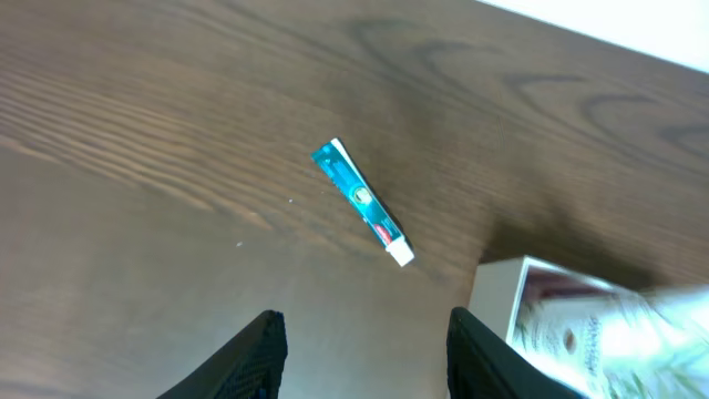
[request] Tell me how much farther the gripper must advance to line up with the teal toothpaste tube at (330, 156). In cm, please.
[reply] Roughly 27.6 centimetres.
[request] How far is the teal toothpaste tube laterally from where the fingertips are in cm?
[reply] Left 2.7 centimetres.
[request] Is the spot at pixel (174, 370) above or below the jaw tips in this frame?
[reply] Below.
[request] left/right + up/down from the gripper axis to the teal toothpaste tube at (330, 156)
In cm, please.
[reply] Left 2.7 centimetres, then down 4.9 centimetres.
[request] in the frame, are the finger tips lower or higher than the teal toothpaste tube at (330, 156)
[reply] Lower.
